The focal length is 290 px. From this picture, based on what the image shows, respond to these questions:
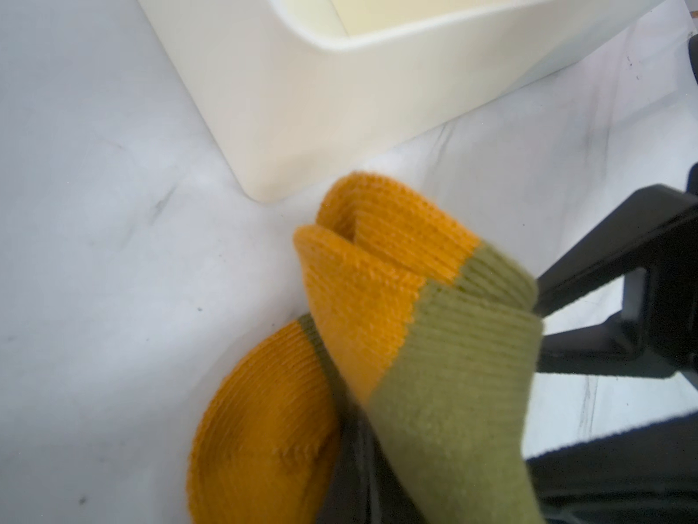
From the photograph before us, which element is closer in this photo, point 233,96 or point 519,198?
point 233,96

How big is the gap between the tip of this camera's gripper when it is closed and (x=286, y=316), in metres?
0.042

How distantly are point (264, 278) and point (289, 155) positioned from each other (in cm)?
4.2

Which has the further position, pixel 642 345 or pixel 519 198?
pixel 519 198

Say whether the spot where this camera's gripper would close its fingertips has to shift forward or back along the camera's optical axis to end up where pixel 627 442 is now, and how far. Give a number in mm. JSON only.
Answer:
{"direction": "back", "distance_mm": 39}

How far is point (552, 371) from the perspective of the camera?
10.7cm

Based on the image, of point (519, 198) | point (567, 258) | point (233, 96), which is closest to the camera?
point (233, 96)

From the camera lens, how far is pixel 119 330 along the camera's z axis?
85 millimetres

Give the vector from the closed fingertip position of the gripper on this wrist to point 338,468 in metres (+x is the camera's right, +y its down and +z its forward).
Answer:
(-0.008, -0.004, -0.026)

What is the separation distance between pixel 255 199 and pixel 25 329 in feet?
0.212

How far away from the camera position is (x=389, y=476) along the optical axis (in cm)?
6.5

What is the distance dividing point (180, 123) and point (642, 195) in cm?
15.1

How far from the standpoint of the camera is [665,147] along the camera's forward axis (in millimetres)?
257

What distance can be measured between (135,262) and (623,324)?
6.56 inches

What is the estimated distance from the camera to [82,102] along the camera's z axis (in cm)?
9.0

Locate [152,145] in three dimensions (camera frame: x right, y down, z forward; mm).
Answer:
(-61, -34, 95)

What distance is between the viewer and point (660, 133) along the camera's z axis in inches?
10.15

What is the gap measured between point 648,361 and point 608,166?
171 mm

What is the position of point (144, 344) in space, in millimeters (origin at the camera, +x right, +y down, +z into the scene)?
(-57, 22, 87)

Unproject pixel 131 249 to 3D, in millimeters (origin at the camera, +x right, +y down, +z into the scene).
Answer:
(-62, -3, 89)

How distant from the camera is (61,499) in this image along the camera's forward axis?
0.076 m

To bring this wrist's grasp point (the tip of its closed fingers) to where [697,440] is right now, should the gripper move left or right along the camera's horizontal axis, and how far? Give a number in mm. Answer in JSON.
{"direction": "right", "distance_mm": 58}

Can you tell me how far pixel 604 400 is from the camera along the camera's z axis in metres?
0.163

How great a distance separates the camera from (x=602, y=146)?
20.9 cm

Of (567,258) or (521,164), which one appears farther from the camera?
(521,164)

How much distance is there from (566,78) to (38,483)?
32.0cm

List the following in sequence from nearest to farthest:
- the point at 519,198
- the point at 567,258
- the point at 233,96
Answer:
the point at 233,96
the point at 567,258
the point at 519,198
